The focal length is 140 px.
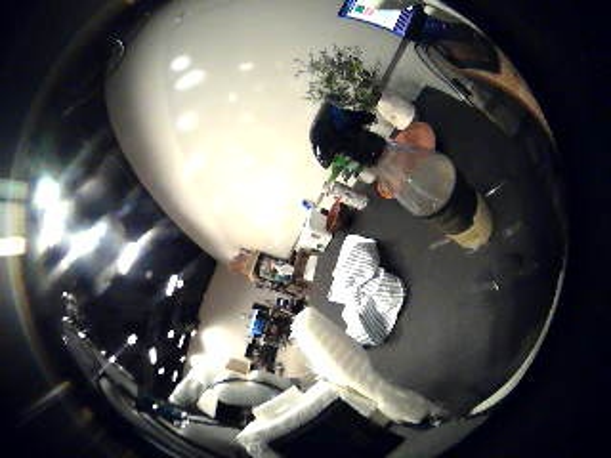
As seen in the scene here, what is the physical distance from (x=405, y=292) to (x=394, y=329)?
0.284 feet

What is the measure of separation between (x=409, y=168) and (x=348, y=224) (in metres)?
0.653

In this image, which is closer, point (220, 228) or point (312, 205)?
point (312, 205)

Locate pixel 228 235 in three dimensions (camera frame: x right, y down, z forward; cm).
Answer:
(-137.9, 18.1, 243.0)

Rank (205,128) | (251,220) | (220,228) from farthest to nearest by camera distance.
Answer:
1. (220,228)
2. (251,220)
3. (205,128)

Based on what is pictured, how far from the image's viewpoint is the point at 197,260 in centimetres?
407.3

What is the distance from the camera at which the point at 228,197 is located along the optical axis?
148.5 cm

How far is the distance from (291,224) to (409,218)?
134.8 centimetres

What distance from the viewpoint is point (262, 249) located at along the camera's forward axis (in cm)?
247.9

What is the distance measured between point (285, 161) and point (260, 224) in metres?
1.010

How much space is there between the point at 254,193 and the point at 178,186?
132.2cm

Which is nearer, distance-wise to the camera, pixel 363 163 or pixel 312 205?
pixel 363 163

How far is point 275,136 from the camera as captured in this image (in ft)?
2.713

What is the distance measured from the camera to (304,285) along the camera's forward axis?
1.693 m

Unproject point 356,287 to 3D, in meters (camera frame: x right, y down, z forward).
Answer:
(0.124, 0.147, 0.316)

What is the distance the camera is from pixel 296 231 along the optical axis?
1.709 metres

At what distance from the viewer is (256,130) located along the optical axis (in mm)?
811

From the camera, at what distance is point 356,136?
0.109 m

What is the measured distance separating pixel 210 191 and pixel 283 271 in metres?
1.282

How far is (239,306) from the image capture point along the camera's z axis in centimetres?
447.7

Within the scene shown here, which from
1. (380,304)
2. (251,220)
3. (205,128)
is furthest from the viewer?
(251,220)

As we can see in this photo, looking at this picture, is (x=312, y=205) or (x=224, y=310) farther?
(x=224, y=310)

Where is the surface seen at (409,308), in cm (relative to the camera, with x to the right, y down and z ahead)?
(22.1, 17.3, 23.1)
